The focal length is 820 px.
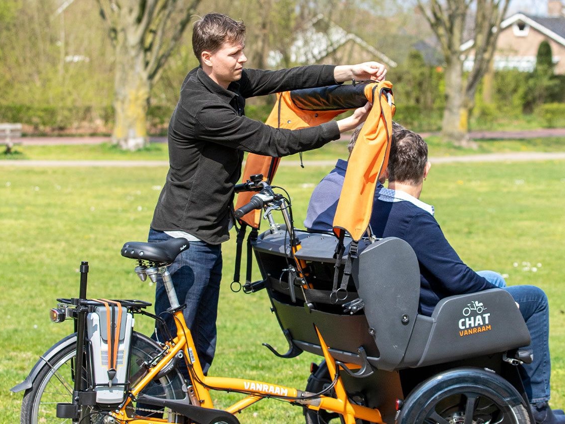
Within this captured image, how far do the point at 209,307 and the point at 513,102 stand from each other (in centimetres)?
4714

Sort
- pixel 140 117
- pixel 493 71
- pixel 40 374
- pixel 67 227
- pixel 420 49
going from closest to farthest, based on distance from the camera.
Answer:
pixel 40 374 → pixel 67 227 → pixel 140 117 → pixel 493 71 → pixel 420 49

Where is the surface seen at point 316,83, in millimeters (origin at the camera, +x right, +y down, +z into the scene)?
(167, -627, 4022)

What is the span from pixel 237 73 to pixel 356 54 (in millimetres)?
35801

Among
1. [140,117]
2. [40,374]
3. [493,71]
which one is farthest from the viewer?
[493,71]

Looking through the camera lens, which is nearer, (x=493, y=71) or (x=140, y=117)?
(x=140, y=117)

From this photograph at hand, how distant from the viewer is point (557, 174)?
20440mm

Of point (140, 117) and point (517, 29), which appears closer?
point (140, 117)

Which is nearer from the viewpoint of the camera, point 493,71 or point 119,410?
point 119,410

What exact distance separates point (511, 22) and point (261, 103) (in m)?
41.3

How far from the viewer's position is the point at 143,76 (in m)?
24.9

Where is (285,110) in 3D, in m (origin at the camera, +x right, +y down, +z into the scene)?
(0.01, -0.52, 4.19)

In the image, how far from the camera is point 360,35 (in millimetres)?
34634

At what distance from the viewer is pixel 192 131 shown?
3.67m

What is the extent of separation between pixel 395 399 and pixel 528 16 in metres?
73.1

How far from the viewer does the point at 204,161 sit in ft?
12.3

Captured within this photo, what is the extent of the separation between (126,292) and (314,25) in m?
26.0

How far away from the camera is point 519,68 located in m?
56.7

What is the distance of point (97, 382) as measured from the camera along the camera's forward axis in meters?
3.45

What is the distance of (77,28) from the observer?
125 feet

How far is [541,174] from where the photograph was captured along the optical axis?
20310 mm

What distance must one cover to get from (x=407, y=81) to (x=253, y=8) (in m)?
12.7

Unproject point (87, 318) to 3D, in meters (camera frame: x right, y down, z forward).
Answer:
(-0.82, 0.45, 3.45)
